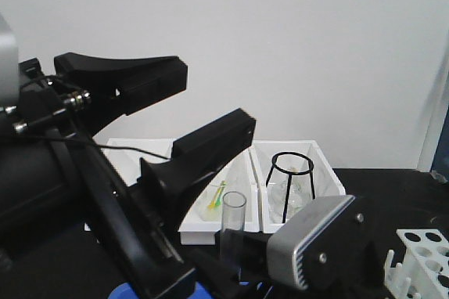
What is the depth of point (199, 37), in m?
0.841
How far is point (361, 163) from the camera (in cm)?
98.1
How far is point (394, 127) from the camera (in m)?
0.932
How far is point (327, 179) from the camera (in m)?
0.768
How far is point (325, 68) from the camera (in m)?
0.873
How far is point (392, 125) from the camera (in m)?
0.931
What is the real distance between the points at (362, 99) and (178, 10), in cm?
47.6
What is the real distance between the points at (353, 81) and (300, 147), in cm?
20.2
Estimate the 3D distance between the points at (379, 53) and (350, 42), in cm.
7.2
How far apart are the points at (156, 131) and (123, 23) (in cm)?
26.4
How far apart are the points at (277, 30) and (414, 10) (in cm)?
29.2
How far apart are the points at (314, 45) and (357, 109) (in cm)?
19.5
